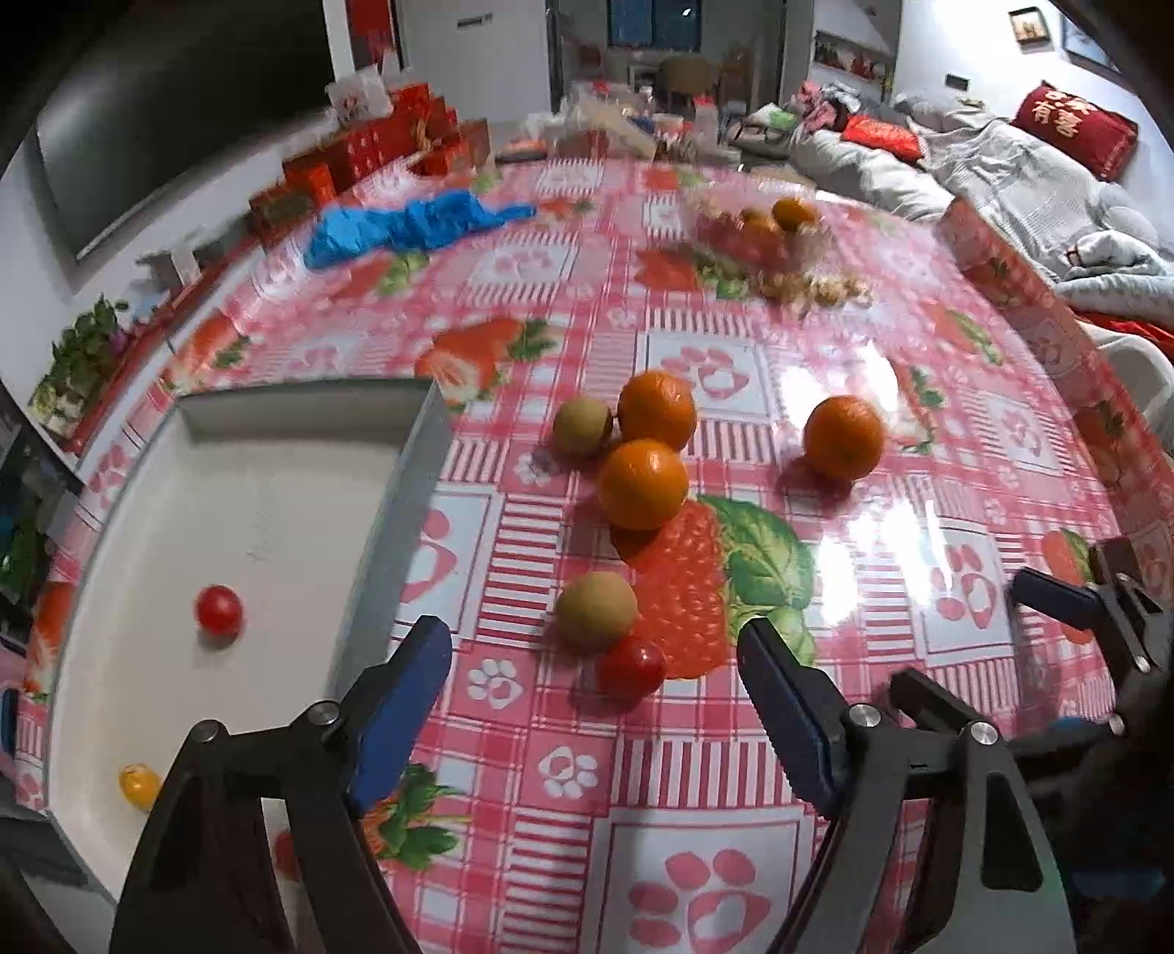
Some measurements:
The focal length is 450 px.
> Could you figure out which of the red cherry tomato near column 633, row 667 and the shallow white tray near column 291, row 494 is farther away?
the shallow white tray
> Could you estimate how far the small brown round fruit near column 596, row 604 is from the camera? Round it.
0.14 metres
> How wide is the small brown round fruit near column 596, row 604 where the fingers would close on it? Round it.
0.03 metres
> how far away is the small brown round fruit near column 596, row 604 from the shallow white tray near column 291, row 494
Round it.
0.16 metres
